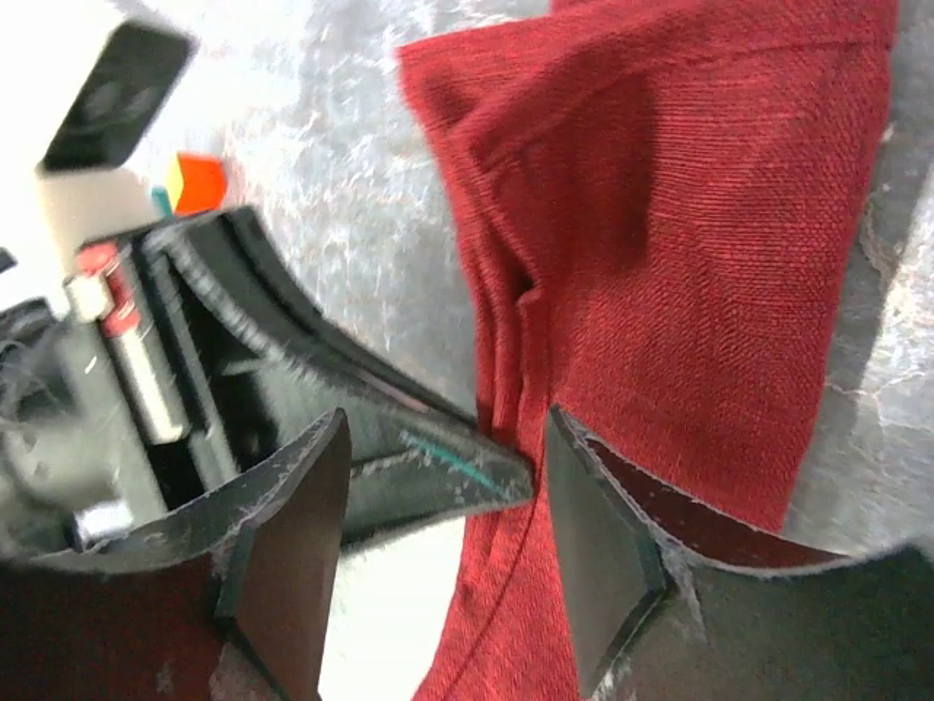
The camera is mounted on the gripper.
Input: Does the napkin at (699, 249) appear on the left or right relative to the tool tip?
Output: right
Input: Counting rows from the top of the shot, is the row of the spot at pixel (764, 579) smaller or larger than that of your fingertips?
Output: larger
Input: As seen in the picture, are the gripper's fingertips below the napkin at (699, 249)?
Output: yes
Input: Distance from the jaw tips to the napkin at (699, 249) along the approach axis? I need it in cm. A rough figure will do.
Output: 3
